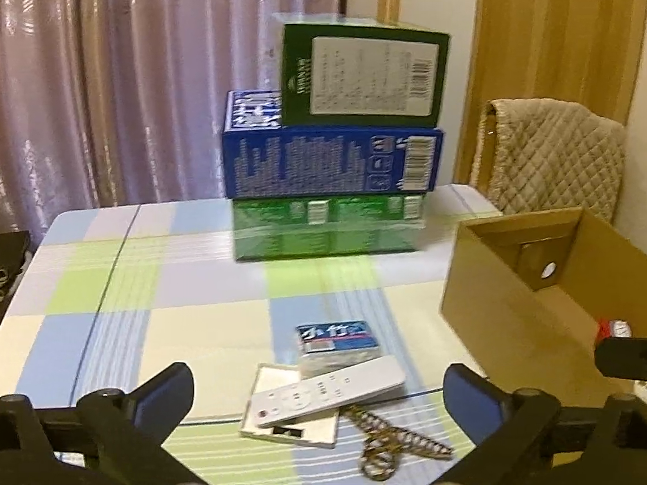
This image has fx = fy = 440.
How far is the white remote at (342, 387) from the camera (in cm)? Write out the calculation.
Actual size ≈ 14.8 cm
Edges: (250, 414), (402, 370)
Apparent size = sqrt((402 - 250)^2 + (414 - 370)^2) = 158 px
Distance from the camera = focal length * actual size / apparent size = 440 * 14.8 / 158 = 41.2 cm
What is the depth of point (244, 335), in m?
0.482
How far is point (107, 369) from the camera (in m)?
0.422
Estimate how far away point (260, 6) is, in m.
1.238
